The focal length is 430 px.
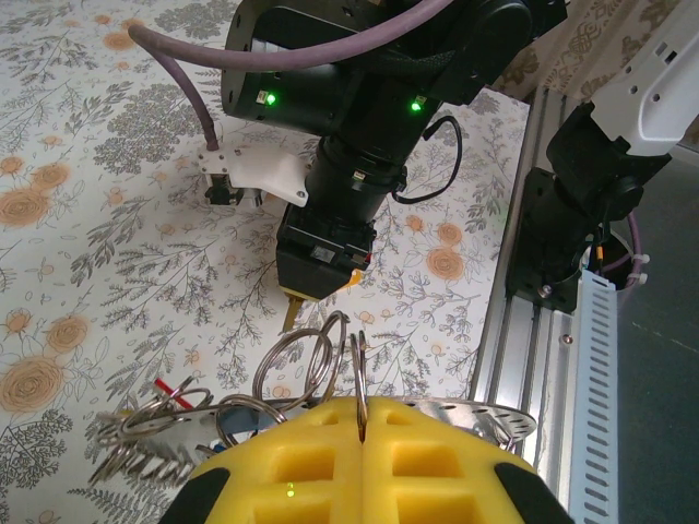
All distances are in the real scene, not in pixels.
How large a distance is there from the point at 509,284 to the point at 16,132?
524 mm

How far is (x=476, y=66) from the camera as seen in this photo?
0.687ft

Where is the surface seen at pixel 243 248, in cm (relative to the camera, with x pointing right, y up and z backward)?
(-10.4, 1.3, -40.0)

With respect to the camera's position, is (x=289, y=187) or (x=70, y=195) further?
(x=70, y=195)

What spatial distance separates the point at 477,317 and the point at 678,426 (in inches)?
7.85

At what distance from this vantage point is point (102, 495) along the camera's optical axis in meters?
0.274

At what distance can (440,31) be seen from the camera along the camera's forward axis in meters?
0.204

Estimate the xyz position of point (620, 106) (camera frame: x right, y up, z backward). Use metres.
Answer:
(0.214, 0.125, -0.336)

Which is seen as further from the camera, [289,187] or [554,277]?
[554,277]

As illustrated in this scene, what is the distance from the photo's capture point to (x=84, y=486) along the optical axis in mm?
275

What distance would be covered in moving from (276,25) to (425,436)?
190 mm

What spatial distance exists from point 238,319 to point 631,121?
1.159ft

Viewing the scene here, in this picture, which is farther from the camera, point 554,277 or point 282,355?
point 554,277

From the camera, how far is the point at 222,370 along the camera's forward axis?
333 millimetres

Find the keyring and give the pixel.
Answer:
(359, 369)

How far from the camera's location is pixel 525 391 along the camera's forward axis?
370 millimetres

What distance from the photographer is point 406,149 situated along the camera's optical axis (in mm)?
260

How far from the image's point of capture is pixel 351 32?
0.661ft
